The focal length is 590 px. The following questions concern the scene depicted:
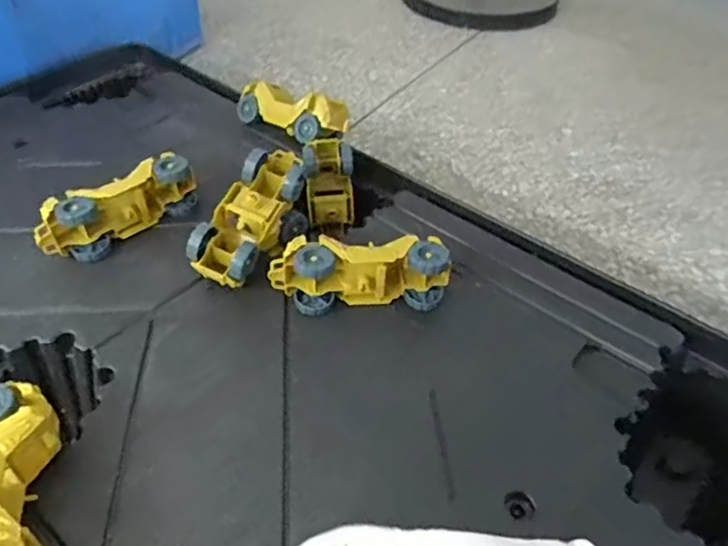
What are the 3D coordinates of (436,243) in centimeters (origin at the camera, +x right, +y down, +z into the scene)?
(7.3, -2.9, 59.3)

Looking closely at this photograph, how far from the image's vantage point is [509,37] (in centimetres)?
124.0

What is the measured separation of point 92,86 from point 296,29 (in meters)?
0.544

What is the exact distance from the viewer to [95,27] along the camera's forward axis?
993mm

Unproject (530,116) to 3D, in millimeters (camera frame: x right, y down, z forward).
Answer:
(292, -274, 1036)

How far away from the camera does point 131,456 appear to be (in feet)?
1.558

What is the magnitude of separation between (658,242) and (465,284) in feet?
1.232

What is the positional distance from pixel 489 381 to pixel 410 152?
55.4 centimetres

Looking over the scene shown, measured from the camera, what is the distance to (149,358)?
1.773ft

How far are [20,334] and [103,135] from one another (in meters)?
0.344

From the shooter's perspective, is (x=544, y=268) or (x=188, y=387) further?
(x=544, y=268)

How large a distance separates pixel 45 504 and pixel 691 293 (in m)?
0.756

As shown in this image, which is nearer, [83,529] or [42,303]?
[83,529]

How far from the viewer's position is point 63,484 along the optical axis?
1.489ft

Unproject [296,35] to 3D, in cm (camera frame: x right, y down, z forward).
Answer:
(-14.3, -50.6, 125.7)

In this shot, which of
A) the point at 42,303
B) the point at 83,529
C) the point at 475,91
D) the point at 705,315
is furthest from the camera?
the point at 475,91

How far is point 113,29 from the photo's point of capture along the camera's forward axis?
40.00 inches

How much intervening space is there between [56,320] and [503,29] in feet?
3.469

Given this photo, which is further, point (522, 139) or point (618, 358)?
point (522, 139)

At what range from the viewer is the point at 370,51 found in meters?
1.229

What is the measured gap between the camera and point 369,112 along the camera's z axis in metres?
1.114

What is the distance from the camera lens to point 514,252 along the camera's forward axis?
2.172ft

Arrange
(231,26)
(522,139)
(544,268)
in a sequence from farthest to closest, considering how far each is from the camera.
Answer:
(231,26)
(522,139)
(544,268)
